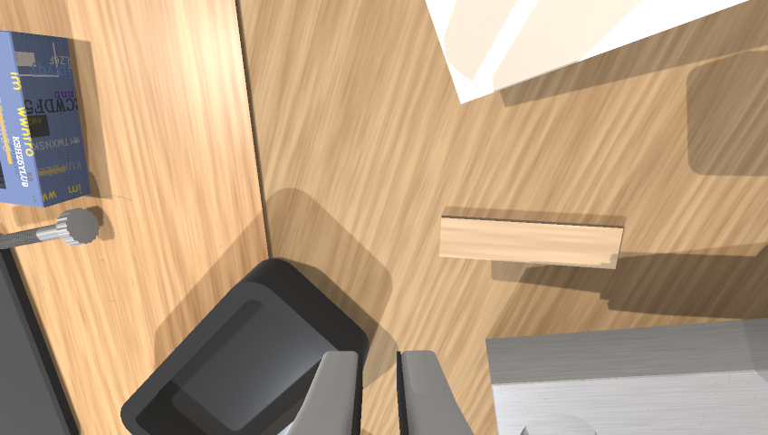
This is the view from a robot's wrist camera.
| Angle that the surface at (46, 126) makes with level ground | 90 degrees |
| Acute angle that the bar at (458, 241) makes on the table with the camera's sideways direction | 1 degree |
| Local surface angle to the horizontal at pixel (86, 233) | 90 degrees |
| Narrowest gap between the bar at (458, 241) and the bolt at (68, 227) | 0.183 m |
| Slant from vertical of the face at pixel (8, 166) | 90 degrees |
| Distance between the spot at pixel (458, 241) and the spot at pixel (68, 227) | 0.195 m |
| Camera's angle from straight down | 19 degrees |
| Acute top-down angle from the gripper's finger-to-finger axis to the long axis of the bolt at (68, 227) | 13 degrees |
